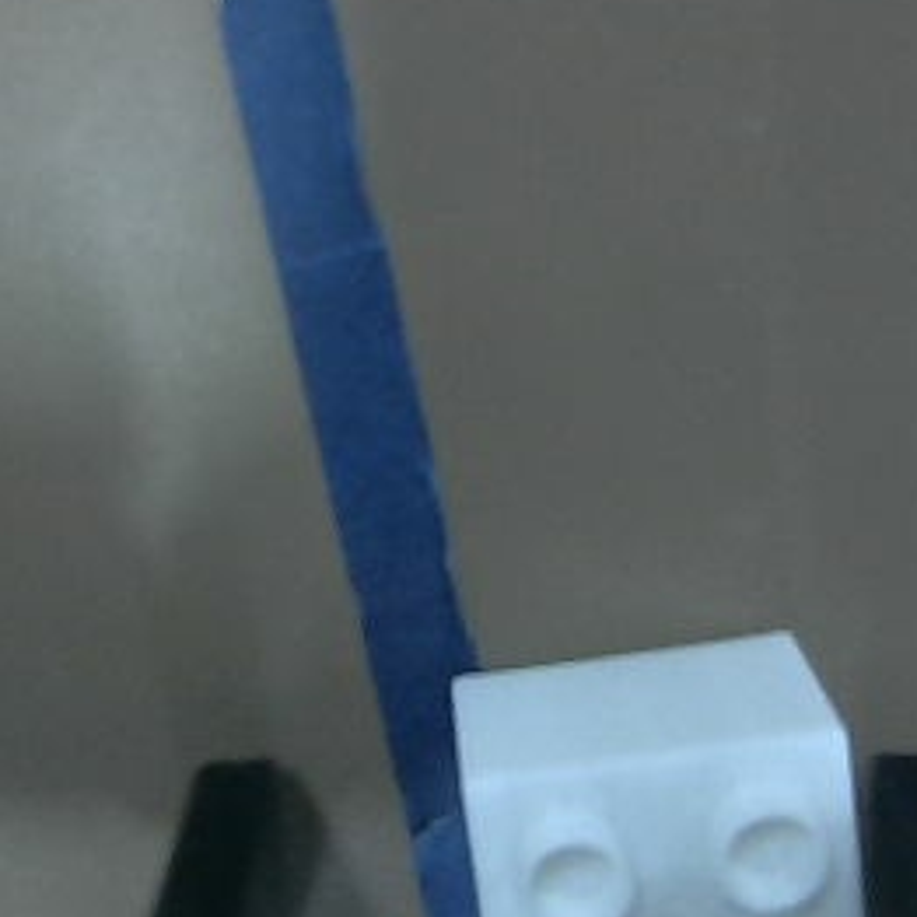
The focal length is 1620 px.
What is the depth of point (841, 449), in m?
0.148
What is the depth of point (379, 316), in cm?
14.5
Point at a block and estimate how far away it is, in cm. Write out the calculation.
Pixel: (656, 796)
Endpoints: (478, 893), (854, 851)
Apparent span = √((854 − 478)² + (893 − 851)²) = 378 px
Real span ≈ 3.2 cm
Depth = focal length × real span ÷ apparent span = 1620 × 3.2 ÷ 378 = 13.7 cm
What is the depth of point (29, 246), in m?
0.143
